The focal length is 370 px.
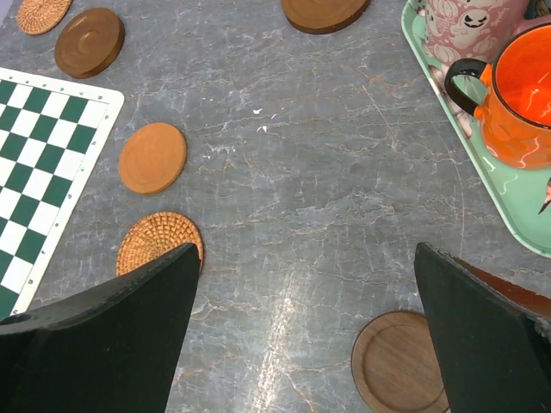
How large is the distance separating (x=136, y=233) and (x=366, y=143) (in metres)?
0.273

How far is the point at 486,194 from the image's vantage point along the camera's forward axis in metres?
0.321

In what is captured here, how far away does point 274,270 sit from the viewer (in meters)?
0.371

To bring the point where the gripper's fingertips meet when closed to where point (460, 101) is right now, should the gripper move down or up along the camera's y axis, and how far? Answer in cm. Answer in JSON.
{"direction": "up", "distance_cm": 11.2}

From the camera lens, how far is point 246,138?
0.424m

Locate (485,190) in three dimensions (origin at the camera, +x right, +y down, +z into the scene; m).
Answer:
(0.192, -0.015, 0.322)

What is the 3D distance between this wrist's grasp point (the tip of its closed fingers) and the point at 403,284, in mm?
211

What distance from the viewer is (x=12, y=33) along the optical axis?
62.7cm

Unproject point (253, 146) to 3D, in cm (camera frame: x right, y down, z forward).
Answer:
(-2.3, -6.6, 41.8)

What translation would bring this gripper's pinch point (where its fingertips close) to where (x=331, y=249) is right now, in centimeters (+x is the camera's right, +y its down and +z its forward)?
(4.2, 2.4, 20.7)

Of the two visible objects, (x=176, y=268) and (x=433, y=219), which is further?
(x=433, y=219)

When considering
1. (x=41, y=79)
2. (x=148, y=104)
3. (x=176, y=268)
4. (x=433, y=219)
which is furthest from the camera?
(x=41, y=79)

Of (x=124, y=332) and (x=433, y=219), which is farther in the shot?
(x=433, y=219)

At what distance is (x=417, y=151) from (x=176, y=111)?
291 mm

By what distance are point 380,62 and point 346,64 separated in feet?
0.121

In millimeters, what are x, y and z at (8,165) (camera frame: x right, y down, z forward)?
(-365, -56, 542)

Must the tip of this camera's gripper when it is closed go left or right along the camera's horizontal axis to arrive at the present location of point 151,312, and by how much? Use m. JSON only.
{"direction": "left", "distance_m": 0.048}

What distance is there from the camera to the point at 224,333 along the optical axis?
0.372 metres

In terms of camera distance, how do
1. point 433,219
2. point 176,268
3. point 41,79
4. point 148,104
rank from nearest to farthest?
point 176,268 → point 433,219 → point 148,104 → point 41,79

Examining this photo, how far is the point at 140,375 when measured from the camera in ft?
0.334

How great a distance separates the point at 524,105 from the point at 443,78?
0.080m

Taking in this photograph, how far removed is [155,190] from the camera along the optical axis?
0.439 meters

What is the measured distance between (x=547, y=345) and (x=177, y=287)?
10.5cm

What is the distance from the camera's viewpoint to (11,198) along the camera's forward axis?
52.2 centimetres

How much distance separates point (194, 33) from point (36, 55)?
27.0 cm

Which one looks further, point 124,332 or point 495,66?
point 495,66

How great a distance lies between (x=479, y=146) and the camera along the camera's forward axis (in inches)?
12.93
